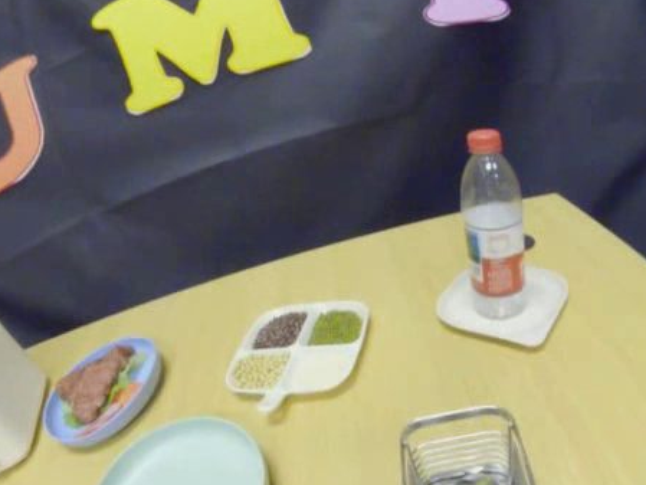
Prompt: Please report the distance between the lens and the spot at (381, 422). Answer in centimeters.
Response: 38.2 centimetres.

Prompt: Please report the distance between the lens and the spot at (94, 448). Answer in centimeters.
Response: 47.1 centimetres.

Prompt: Please report the distance between the lens and the spot at (373, 154). Answer in centimeters.
Response: 83.3 centimetres.

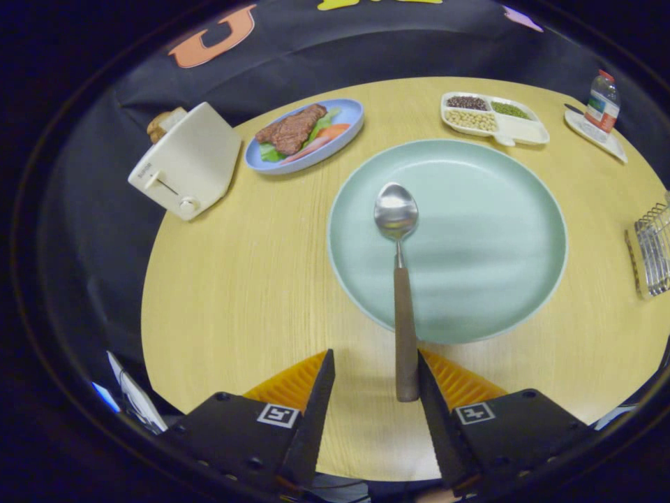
Prompt: Please report the distance between the lens and the spoon at (402, 279). Answer in centimeters.
Response: 15.2 centimetres.

Prompt: Please report the distance between the lens and the spot at (391, 341). Answer in centimeters.
Response: 15.6 centimetres.

Prompt: Please report the distance between the lens and the pale green plate at (483, 230). Answer in centimeters.
Response: 15.9 centimetres.

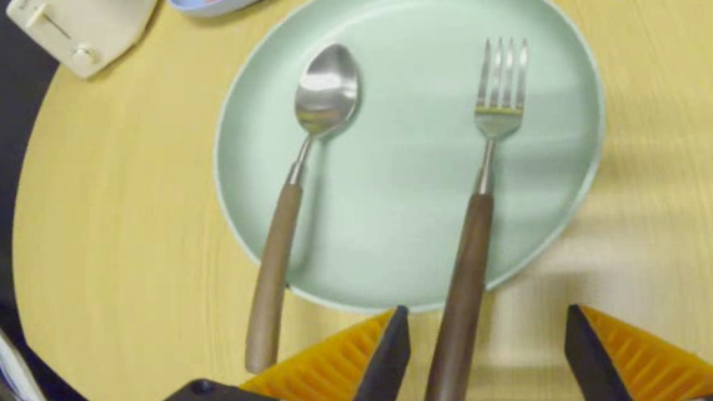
Prompt: Please report the distance between the lens and the spot at (256, 111). Answer in centimeters.
Response: 23.4 centimetres.

Prompt: Please report the distance between the lens and the pale green plate at (410, 221). Answer in centimeters.
Response: 18.8 centimetres.

Prompt: Please report the distance between the lens and the fork at (478, 207). Answer in centimeters.
Response: 16.3 centimetres.

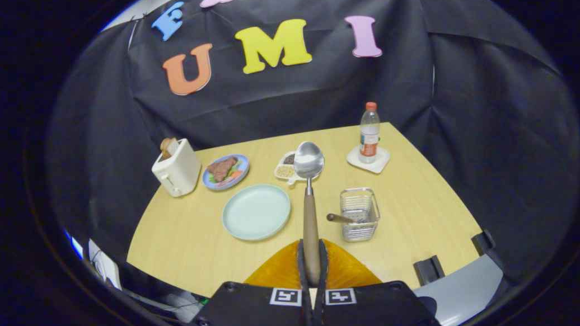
Prompt: Please report the distance between the lens and the spot at (370, 265). Answer in centimeters.
Response: 27.8 centimetres.

Prompt: Please report the distance between the lens and the pale green plate at (256, 212). Answer in centimeters.
Response: 48.2 centimetres.

Prompt: Please report the distance between the lens and the small divided dish at (286, 168). Answer in centimeters.
Response: 61.2 centimetres.

